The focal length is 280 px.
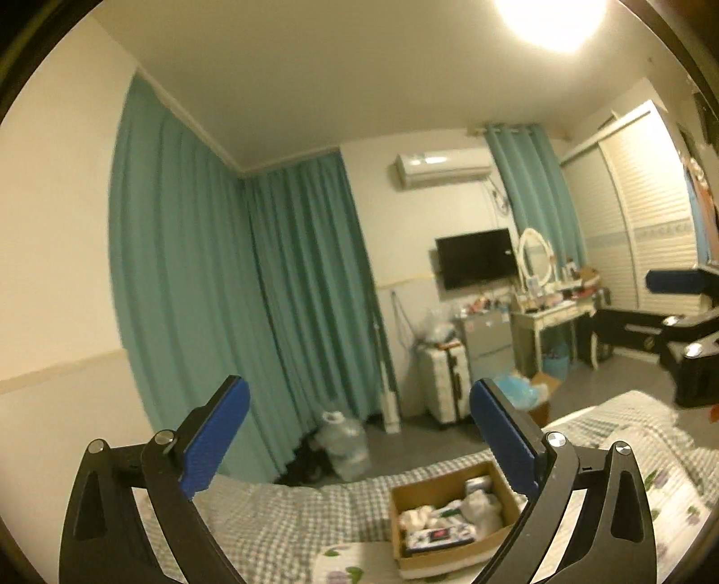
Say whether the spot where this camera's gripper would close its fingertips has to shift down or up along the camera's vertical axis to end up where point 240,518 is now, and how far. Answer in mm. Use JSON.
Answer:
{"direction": "down", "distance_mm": 506}

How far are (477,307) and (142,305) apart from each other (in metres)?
2.122

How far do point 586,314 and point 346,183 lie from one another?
8.064 ft

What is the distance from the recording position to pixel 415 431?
78.49 inches

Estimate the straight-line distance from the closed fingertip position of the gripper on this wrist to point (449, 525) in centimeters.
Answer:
49.7

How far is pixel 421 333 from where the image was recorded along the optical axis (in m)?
2.222

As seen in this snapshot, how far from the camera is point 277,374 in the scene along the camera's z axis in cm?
210.7

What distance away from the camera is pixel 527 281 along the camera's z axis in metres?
2.103

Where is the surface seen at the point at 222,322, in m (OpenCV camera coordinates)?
(-0.767, 0.119, 1.461)

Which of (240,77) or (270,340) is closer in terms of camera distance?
(240,77)

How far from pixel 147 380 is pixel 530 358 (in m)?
2.528

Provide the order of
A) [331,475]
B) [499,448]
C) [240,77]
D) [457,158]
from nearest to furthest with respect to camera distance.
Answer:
[499,448], [240,77], [331,475], [457,158]

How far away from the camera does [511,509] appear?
0.331 metres

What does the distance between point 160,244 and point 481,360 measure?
2.087 meters

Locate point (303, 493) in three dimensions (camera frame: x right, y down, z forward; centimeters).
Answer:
(-14.2, 51.6, 61.2)

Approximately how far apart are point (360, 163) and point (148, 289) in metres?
2.023

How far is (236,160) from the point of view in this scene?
2034mm

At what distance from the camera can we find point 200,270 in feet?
4.392

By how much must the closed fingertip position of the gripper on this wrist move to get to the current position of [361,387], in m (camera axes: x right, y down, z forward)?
(0.041, 0.690, 2.143)

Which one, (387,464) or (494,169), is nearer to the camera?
(387,464)

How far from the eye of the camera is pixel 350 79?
1382mm

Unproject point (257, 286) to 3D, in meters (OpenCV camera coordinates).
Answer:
(-0.801, -0.123, 2.166)

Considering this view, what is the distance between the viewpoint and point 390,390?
7.306 feet

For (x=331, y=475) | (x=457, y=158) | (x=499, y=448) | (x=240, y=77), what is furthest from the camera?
(x=457, y=158)

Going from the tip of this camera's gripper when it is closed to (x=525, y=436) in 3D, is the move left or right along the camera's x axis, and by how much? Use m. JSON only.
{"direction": "right", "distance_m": 0.052}

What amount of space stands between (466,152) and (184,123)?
2.214 m
